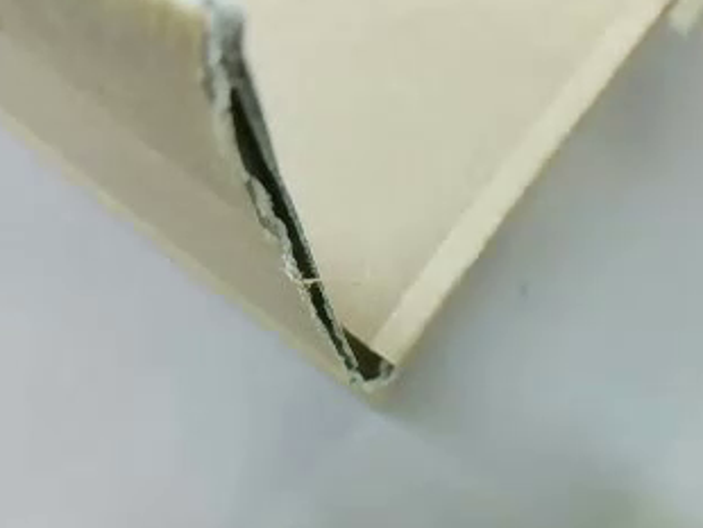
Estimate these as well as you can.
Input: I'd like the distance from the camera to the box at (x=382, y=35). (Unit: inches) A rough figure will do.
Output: Roughly 11 in.
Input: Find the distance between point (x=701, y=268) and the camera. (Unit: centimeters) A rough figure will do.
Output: Roughly 25 cm.
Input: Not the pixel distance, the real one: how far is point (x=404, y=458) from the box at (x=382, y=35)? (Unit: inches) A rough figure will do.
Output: Roughly 5 in.
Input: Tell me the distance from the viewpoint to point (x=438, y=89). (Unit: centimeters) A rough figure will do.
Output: Roughly 26 cm.
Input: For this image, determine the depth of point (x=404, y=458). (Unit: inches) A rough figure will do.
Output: Roughly 10 in.
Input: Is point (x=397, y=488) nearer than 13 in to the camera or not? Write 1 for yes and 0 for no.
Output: 1
